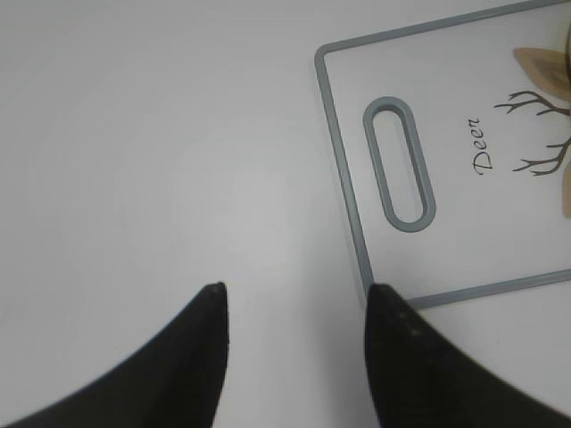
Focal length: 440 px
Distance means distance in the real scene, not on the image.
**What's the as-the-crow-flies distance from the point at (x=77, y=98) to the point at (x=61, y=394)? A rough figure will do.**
37 centimetres

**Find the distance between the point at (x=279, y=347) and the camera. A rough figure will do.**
35 centimetres

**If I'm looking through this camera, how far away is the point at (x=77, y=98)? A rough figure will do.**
39 centimetres

